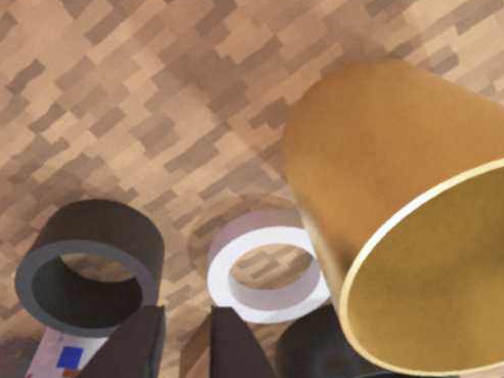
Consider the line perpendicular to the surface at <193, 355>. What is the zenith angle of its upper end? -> 89 deg
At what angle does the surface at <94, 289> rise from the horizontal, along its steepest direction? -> 90 deg
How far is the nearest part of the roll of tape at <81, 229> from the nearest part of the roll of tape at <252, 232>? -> 36mm
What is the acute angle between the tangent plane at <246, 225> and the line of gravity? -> 0 deg
